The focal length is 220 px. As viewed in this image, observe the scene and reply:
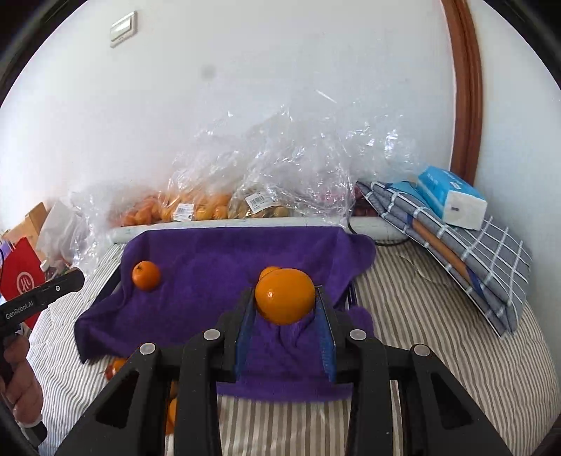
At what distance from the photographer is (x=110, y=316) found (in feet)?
0.696

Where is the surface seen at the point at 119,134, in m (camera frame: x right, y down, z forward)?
(-0.421, -0.266, 0.381)

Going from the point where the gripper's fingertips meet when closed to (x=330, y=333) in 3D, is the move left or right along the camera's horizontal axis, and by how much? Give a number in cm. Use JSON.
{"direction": "right", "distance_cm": 1.7}

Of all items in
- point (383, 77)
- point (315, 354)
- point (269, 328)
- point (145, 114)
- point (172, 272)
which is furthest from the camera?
point (145, 114)

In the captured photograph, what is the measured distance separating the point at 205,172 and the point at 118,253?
251 millimetres

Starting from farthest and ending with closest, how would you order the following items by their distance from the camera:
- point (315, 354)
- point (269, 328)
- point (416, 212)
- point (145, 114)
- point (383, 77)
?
point (145, 114)
point (383, 77)
point (416, 212)
point (269, 328)
point (315, 354)

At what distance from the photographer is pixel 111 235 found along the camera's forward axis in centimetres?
35.0

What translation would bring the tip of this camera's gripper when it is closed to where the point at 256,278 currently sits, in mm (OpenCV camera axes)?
(-35, 12, 131)

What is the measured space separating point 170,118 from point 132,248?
11.55 inches

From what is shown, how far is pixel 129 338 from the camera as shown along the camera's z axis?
19.4 cm

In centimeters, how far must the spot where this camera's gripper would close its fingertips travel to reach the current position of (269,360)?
9.2

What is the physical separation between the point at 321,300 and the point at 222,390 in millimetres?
132

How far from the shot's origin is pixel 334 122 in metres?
0.262

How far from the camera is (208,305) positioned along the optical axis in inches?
9.25

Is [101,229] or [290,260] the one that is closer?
[290,260]

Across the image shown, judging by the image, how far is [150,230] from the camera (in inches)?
12.75

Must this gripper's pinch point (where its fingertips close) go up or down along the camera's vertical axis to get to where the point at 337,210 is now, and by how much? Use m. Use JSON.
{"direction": "up", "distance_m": 0.076}

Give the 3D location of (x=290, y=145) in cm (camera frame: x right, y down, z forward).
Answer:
(1.1, -16.1, 35.1)

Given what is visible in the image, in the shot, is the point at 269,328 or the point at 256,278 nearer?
the point at 269,328

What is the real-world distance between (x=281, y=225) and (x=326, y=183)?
9.2 centimetres

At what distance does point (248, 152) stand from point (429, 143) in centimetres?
41.6

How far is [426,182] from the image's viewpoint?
331 mm

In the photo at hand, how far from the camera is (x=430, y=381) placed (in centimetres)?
4.7

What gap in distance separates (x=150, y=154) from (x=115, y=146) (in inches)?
5.09

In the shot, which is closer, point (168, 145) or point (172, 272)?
point (172, 272)

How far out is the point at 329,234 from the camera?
28.0cm

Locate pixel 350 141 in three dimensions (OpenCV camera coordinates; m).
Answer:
(0.083, -0.121, 0.241)
